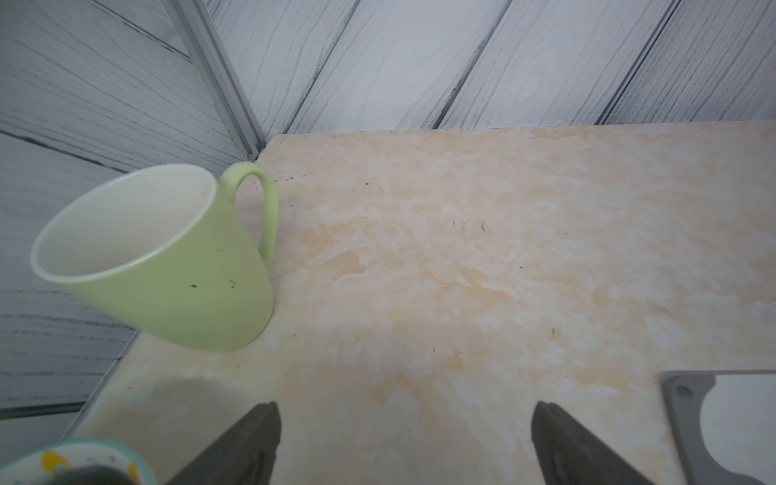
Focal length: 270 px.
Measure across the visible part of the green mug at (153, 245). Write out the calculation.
Physical size ≈ 8.3 cm
Edge pixels: (148, 333), (158, 166)
Apparent size = sqrt((158 - 148)^2 + (333 - 166)^2) = 167 px
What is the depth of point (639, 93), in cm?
35.2
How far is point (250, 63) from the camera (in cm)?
34.4
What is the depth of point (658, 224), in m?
0.240
